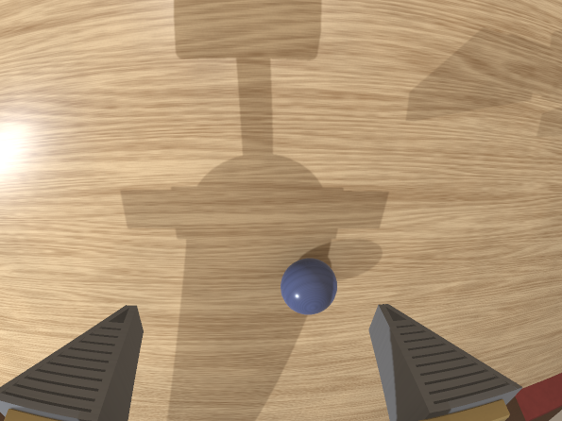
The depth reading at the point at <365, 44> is 5.9 in.
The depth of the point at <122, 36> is 5.3 in.
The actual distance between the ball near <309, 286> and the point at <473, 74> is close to 5.8 in.
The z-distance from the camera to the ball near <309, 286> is 7.6 in.
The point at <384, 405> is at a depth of 14.5 in.
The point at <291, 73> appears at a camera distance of 6.1 in.
